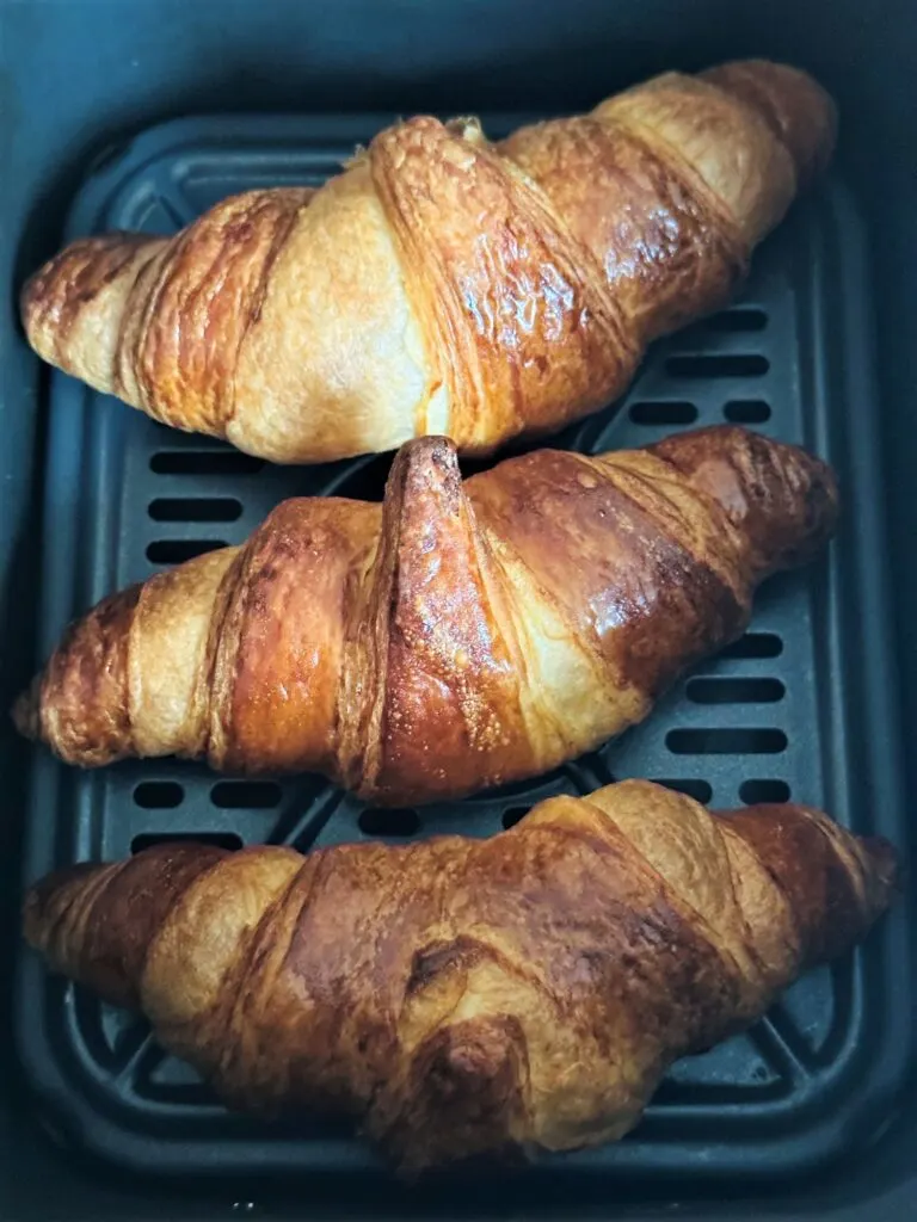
Please work out how wide the golden brown croissant near 471,958 is.
(A) 0.036 metres
(B) 0.064 metres

(B)

Not the length, the width: how wide is the ventilation slot near 725,742?

0.006 metres.

How much is the distance from the ventilation slot near 725,742 to the golden brown croissant near 471,958?
(A) 0.106 metres
(B) 0.022 metres
(C) 0.231 metres
(D) 0.048 metres

(A)

real length of the golden brown croissant near 471,958?
(A) 0.102 metres
(B) 0.283 metres
(C) 0.170 metres

(C)

Which is nearer to us in this shot, the golden brown croissant near 471,958 or the ventilation slot near 725,742?
(A) the golden brown croissant
(B) the ventilation slot

(A)

What's the physical length of the ventilation slot near 725,742?
(A) 0.029 metres
(B) 0.009 metres
(C) 0.005 metres
(D) 0.016 metres

(A)

